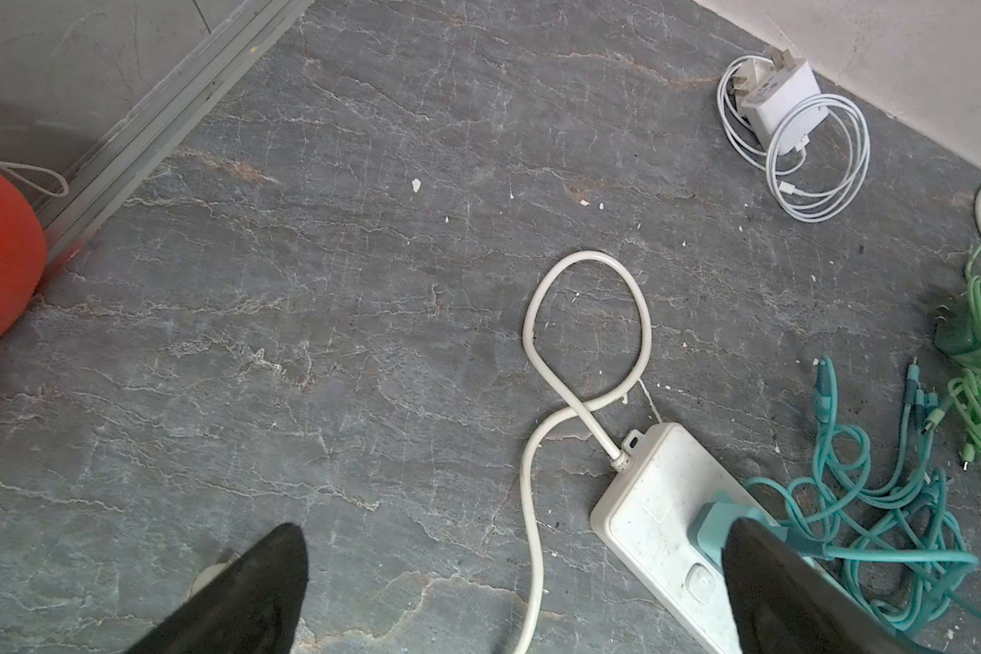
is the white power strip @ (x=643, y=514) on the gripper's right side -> yes
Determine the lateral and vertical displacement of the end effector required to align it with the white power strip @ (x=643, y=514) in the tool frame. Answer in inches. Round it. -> To center the white power strip @ (x=643, y=514) on the tool axis, the gripper moves 3 in right and 5 in down.
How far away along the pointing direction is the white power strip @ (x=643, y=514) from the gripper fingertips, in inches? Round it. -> Counting only the direction the gripper points, the white power strip @ (x=643, y=514) is ahead of the jaw tips by 4 in.
